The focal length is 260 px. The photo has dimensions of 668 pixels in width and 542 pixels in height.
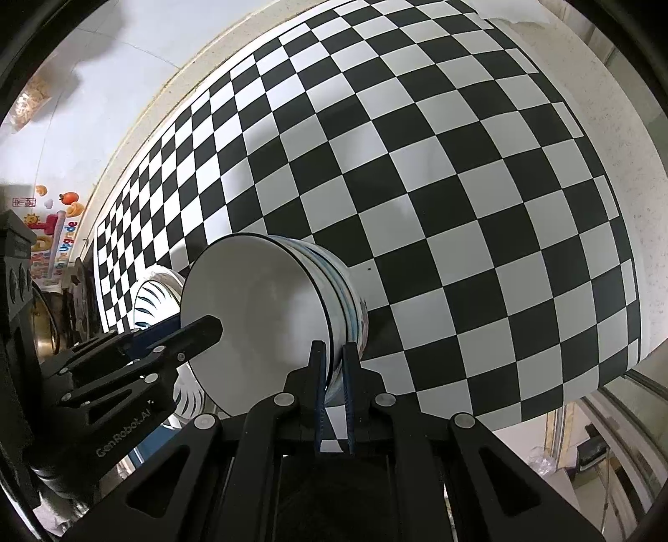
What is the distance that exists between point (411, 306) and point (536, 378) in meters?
0.125

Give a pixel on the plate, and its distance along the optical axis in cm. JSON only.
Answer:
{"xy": [154, 297], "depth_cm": 26.8}

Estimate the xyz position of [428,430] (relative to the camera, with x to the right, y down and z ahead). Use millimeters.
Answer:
(30, 46, 66)

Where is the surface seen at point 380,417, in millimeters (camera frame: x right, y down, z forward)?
(15, 43, 73)

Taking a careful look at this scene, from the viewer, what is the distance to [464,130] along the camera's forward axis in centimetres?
15.8

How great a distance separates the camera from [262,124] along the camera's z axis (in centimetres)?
23.1

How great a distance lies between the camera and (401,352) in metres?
0.190

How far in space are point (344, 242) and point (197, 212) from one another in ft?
0.636

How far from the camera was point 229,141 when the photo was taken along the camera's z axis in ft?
0.820

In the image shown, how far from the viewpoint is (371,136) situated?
0.188 metres

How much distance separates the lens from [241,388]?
0.152 meters

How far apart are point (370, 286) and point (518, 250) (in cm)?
11.9

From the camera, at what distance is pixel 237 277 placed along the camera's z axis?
14.9 cm

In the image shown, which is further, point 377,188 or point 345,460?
point 345,460

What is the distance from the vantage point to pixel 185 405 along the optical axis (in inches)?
10.28

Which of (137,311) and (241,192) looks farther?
(137,311)

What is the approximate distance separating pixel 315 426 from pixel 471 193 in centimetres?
18.0

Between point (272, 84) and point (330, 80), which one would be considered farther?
point (272, 84)
